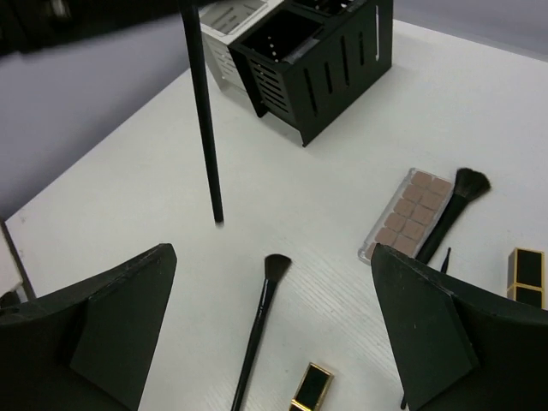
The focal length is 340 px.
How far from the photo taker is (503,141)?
15.46 inches

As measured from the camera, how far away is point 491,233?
345 millimetres

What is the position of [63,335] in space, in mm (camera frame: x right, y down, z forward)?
(-45, 29, 73)

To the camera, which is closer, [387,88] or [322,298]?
[322,298]

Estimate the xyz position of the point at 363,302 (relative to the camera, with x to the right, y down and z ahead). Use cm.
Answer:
(9.5, 10.1, 34.6)

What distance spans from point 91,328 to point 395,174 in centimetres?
38.7

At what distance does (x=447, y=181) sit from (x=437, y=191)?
1.01 inches

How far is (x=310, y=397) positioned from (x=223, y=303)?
140mm

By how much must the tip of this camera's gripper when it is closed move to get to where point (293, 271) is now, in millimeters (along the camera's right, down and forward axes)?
(25, 55, 236)

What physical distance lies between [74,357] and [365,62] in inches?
18.44

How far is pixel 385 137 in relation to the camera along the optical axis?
0.44m

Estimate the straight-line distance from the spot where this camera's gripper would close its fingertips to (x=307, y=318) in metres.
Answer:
0.23

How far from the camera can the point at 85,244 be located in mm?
494

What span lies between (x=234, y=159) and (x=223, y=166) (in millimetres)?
18

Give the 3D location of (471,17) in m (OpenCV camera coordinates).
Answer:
(0.302, -0.281, 0.502)

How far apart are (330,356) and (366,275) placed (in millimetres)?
91

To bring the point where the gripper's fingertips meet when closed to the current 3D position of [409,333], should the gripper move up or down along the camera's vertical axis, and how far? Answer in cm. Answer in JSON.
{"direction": "down", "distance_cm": 2.0}

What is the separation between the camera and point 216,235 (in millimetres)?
438

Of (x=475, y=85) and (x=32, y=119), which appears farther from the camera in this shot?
(x=32, y=119)

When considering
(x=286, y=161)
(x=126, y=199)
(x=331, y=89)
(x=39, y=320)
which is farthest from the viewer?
(x=126, y=199)

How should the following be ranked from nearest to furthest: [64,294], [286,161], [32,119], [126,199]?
1. [64,294]
2. [286,161]
3. [126,199]
4. [32,119]

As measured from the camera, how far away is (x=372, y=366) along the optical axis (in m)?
0.32

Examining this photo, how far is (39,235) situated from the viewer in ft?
1.74

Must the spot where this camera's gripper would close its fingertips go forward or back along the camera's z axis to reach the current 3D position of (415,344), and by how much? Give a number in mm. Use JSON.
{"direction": "back", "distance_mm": 47}

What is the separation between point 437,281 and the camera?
0.314ft

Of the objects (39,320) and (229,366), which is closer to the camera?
(39,320)

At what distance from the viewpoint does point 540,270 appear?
0.30m
